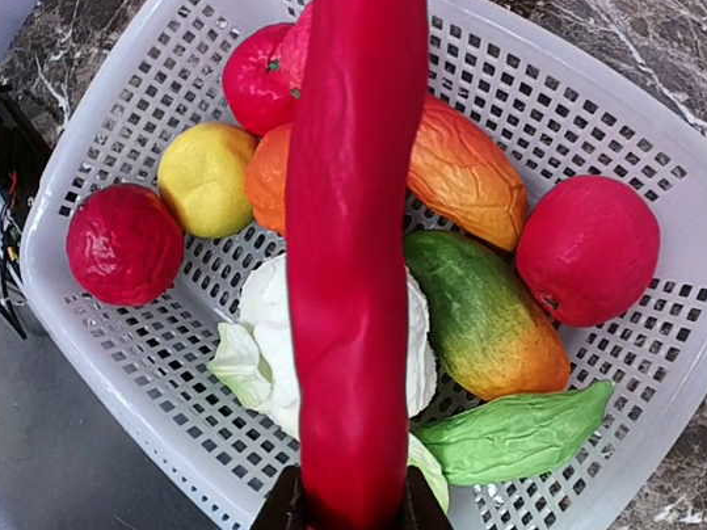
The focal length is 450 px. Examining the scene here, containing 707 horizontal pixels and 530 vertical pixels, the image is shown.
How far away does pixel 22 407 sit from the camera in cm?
35.8

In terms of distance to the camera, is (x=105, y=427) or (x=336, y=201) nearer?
(x=336, y=201)

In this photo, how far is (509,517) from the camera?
0.200m

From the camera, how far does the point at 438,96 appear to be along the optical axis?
9.61 inches

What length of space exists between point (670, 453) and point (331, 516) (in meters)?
0.284

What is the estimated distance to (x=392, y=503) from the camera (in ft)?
0.243

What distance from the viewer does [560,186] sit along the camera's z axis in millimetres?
207

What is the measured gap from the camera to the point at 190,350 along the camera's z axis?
0.264m

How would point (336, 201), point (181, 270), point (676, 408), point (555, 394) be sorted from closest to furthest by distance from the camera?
point (336, 201)
point (676, 408)
point (555, 394)
point (181, 270)

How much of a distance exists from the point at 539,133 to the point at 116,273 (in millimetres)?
240

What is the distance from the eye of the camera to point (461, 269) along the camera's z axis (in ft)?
0.714

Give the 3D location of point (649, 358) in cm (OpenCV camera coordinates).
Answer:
(13.9, 4.4, 17.6)

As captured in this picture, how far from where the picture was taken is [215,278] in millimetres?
305

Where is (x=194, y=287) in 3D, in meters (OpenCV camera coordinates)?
(-0.114, 0.017, 0.309)

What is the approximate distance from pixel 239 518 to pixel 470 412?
0.126 meters

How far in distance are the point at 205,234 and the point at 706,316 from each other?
0.273 meters

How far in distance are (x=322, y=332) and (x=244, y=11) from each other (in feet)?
0.860

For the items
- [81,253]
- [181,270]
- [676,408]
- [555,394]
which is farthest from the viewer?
[181,270]

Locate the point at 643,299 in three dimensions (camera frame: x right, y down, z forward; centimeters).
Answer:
(15.5, 1.9, 20.6)

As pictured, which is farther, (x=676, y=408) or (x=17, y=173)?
(x=17, y=173)

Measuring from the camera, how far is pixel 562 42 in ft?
0.541

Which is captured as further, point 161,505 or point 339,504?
point 161,505

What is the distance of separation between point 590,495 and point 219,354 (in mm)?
196
